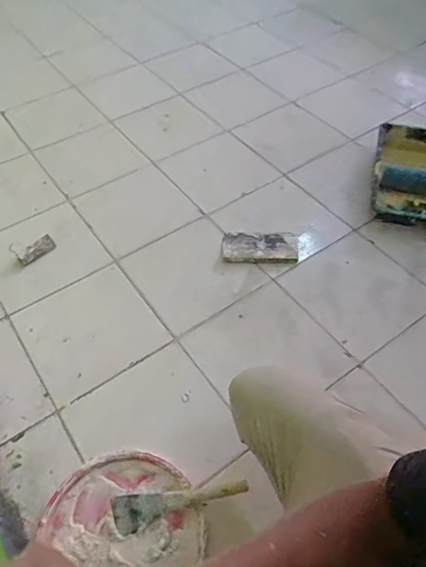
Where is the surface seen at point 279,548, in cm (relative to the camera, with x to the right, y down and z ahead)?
(5.7, 22.7, 38.7)

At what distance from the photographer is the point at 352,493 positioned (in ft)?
1.377

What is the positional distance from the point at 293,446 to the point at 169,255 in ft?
2.158

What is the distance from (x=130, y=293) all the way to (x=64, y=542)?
55.8 centimetres

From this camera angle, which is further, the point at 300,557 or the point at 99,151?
the point at 99,151

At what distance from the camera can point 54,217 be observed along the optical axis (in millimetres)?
1319

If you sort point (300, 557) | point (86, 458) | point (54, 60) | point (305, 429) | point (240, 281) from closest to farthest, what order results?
point (300, 557) < point (305, 429) < point (86, 458) < point (240, 281) < point (54, 60)

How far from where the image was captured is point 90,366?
1019mm

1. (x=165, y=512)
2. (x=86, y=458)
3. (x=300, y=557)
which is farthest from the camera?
(x=86, y=458)

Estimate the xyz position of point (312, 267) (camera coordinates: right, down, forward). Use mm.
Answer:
(261, -42, 1187)

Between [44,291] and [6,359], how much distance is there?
0.207 meters

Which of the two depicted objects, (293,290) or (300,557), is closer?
(300,557)

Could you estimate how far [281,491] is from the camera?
0.663m

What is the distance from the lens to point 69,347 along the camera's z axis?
1056 mm

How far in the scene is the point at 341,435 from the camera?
0.639 m

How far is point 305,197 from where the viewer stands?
1358 mm

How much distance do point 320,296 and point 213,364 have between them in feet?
1.109

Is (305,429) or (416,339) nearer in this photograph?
(305,429)

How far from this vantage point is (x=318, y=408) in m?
0.673

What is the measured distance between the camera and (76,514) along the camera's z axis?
0.830 m

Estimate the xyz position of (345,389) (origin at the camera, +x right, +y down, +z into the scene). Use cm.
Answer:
(28.6, 23.0, 97.9)

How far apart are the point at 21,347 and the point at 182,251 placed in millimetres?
453

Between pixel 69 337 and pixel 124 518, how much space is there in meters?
0.434
